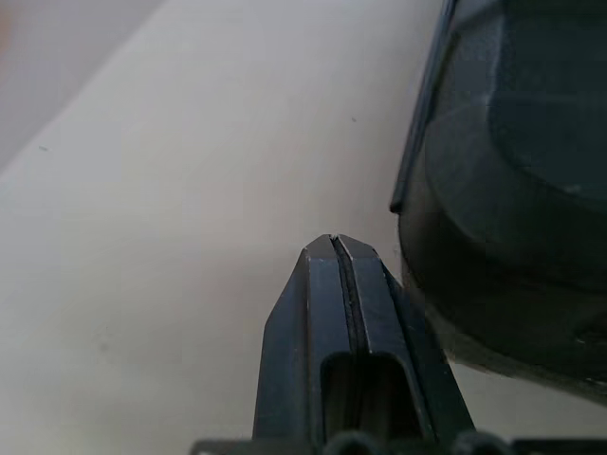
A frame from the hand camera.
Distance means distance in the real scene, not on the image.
- Euclidean pixel (274, 335)–pixel (425, 346): 2.6 cm.
- measured distance pixel (366, 430) to pixel (412, 307): 2.3 cm.
- range to pixel (384, 307): 6.7 cm.
- pixel (86, 95) distance to camera: 16.0 cm.
- pixel (366, 430) z distance from camera: 6.5 cm.
